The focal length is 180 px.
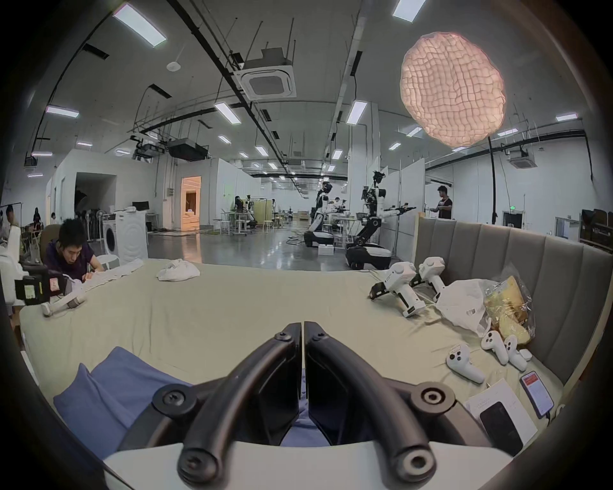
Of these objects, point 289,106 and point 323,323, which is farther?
point 289,106

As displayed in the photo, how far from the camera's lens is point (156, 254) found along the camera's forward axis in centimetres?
304.8

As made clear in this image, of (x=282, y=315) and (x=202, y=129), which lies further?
(x=202, y=129)

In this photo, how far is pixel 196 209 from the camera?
21.606 feet

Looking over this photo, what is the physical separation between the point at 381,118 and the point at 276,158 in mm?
4649

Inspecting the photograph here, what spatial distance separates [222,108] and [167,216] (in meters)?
4.899

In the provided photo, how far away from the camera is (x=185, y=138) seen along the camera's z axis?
481.8 centimetres

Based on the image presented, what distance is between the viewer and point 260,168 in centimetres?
736.2

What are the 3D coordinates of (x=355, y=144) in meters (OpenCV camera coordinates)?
(1.670, -3.450, 5.478)

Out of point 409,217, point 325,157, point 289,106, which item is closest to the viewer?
point 409,217

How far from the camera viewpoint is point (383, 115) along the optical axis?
5.188 metres

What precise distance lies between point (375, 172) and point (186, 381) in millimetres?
3014

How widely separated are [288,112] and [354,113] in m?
3.193

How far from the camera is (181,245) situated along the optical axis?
3.978 metres

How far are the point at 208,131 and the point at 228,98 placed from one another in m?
2.728

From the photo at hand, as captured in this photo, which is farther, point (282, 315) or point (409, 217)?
point (409, 217)

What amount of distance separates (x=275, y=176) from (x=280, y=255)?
477.9 centimetres

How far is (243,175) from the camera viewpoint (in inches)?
281.93

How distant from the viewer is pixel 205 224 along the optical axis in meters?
6.483

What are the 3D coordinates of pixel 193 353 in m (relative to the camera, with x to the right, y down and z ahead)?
(-0.276, 0.263, 0.336)

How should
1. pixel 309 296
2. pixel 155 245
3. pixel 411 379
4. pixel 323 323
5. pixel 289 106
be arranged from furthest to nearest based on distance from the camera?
pixel 289 106
pixel 155 245
pixel 309 296
pixel 323 323
pixel 411 379

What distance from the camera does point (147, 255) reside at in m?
2.072

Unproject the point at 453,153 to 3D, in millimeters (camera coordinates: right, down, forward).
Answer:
(5915, -3714, 5084)
